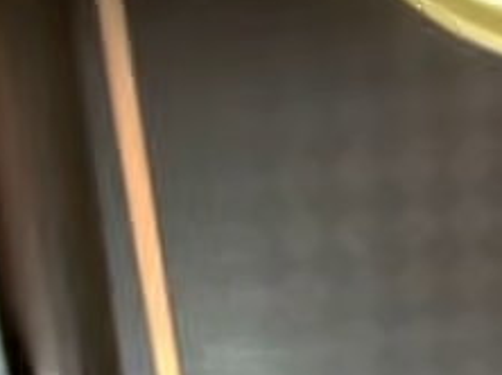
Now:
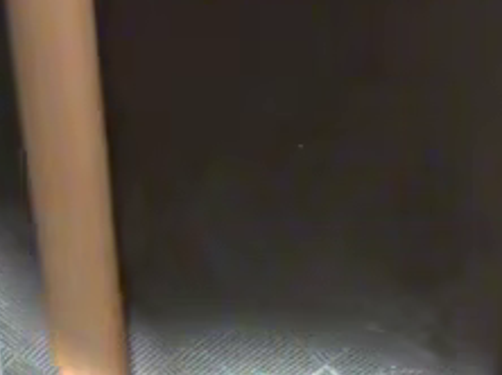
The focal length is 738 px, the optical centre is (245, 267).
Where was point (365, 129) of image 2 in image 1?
[226, 110]
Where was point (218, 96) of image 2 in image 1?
[172, 105]
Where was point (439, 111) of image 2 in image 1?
[250, 100]
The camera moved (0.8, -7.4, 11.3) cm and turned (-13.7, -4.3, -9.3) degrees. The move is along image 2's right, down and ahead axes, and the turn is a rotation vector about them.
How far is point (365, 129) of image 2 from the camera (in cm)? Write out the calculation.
Same point in image 1: (226, 110)
Lens distortion: small
With the camera's turn undone = (226, 110) rotated by (13.7, 4.3, 9.3) degrees = (325, -85)
Disparity in y = -85 - 129 = -214 px
Pixels from centre = -85 - 267 = -352 px
Depth = (focal length * move down - pixels from centre * move ahead) / disparity = (738 * (-7.4) - (-352) * 11.3) / (-214) = (-5461.2 - (-3977.6)) / (-214) = -1483.6 / (-214) = 6.9 cm
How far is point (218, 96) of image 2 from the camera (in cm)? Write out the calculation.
Same point in image 1: (172, 105)
Lens distortion: small
With the camera's turn undone = (172, 105) rotated by (13.7, 4.3, 9.3) degrees = (268, -99)
Disparity in y = -99 - 96 = -195 px
Pixels from centre = -99 - 267 = -366 px
Depth = (focal length * move down - pixels from centre * move ahead) / disparity = (738 * (-7.4) - (-366) * 11.3) / (-195) = (-5461.2 - (-4135.8)) / (-195) = -1325.4 / (-195) = 6.8 cm
